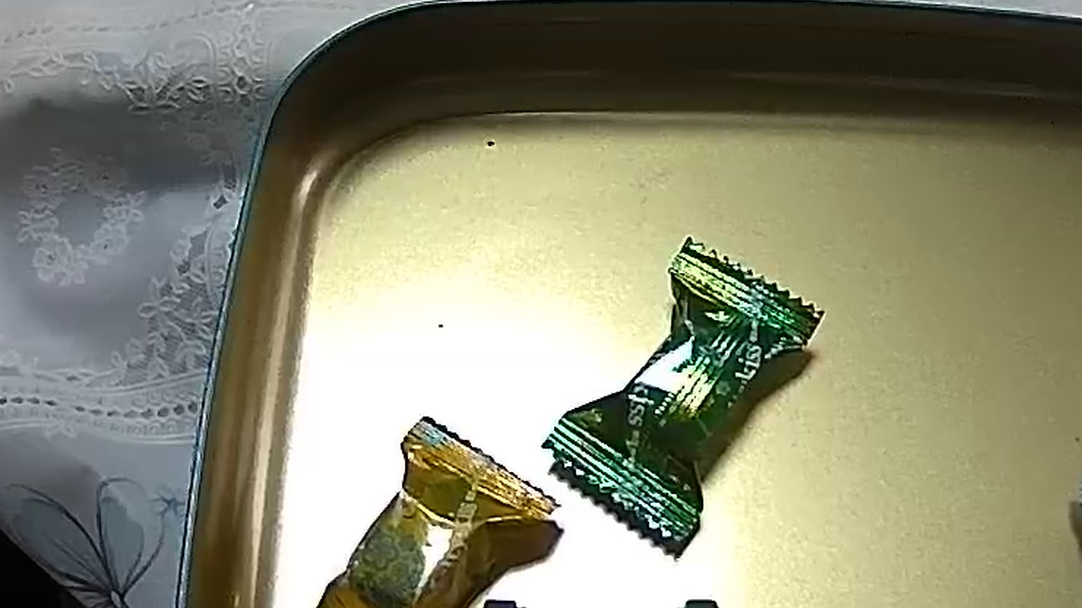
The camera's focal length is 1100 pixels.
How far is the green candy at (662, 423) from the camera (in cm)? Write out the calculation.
True size ≈ 5.7 cm
Edge pixels: (607, 506), (760, 277)
Size in the image = √((760 - 607)² + (506 - 277)²) = 275 px
Distance = focal length × true size / size in the image = 1100 × 5.7 / 275 = 22.8 cm
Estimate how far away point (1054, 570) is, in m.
0.209
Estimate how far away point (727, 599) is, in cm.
20.7
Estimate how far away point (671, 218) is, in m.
0.246
